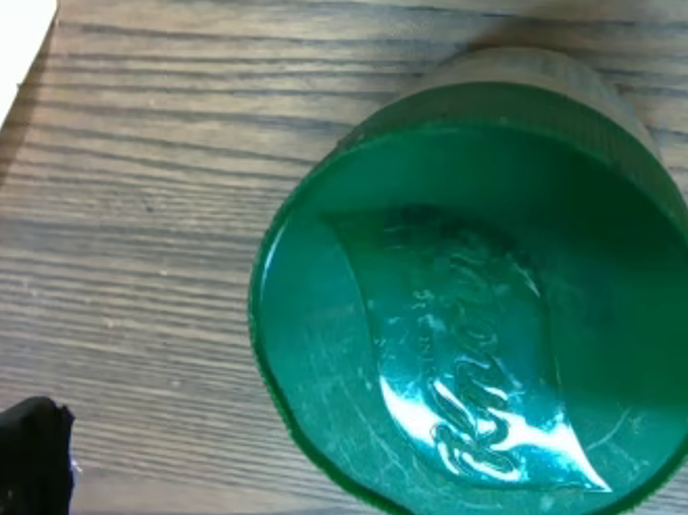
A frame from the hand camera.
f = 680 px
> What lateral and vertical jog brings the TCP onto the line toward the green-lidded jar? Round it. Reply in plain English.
Approximately 1 cm to the right and 2 cm up.
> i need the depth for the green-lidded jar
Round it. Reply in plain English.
Somewhere near 9 cm.
